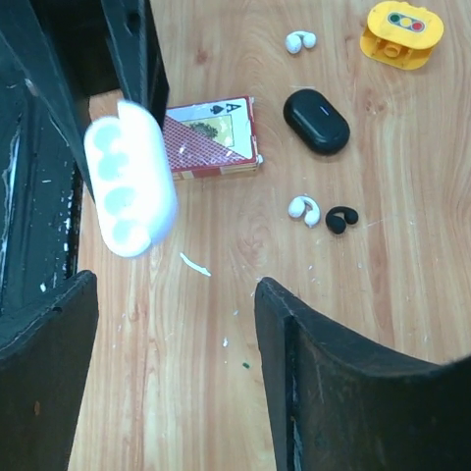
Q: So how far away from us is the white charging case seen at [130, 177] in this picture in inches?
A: The picture puts the white charging case seen at [130, 177] at a depth of 7.2 inches.
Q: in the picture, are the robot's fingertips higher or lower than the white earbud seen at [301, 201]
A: The robot's fingertips are lower in the picture.
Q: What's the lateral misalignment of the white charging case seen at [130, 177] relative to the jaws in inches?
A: Lining my fingers up with the white charging case seen at [130, 177] takes a sideways move of 0.8 inches left.
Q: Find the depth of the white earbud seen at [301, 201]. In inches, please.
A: The camera sees the white earbud seen at [301, 201] at a depth of 14.1 inches.
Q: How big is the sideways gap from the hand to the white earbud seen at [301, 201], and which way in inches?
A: The side offset from the fingertips to the white earbud seen at [301, 201] works out to 3.9 inches right.
